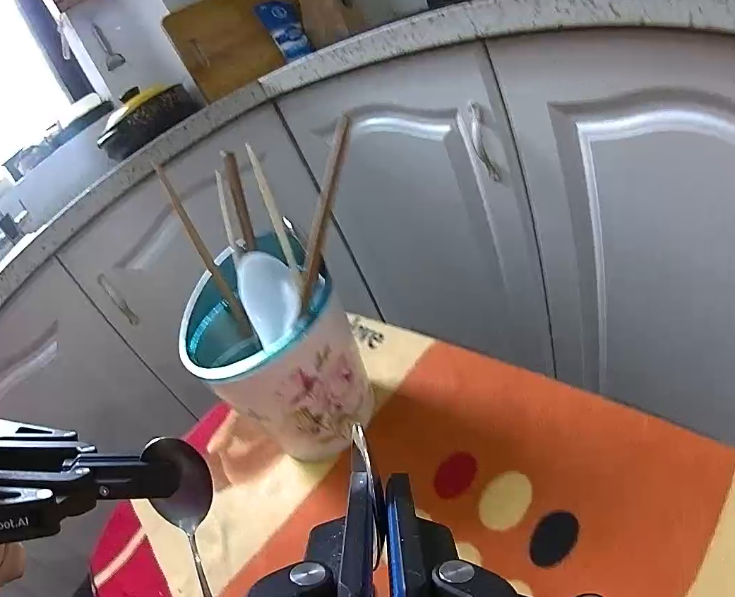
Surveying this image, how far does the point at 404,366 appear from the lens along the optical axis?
1.212 feet

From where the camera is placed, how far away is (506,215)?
57.7 centimetres

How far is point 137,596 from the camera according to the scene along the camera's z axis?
0.266 m

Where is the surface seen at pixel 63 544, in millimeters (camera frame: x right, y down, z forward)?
(-600, 443, 592)

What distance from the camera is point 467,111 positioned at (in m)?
0.505

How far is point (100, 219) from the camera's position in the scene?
1.937 feet

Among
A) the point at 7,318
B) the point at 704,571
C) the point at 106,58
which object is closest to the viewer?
the point at 704,571

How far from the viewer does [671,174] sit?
0.360 m

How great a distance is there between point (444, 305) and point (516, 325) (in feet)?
0.536

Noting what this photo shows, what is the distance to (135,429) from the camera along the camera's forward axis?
0.686 metres

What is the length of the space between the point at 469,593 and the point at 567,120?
481mm

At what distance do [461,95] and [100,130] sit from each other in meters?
1.011

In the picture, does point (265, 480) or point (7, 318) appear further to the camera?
point (7, 318)

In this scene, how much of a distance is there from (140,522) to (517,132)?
58.8 cm

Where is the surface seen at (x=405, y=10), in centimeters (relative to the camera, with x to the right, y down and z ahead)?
(10.1, -81.1, 101.7)

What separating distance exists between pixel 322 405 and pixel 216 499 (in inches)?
5.67

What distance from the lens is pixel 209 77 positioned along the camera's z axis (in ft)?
2.971

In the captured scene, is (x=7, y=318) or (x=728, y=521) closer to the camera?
(x=728, y=521)

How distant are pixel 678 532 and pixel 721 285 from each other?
0.344 meters

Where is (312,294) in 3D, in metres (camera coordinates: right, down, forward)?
(-0.033, -0.003, 0.265)

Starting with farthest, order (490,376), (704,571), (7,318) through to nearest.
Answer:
(7,318)
(490,376)
(704,571)

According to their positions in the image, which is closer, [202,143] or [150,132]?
[202,143]

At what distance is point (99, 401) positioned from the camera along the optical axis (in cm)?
63.3
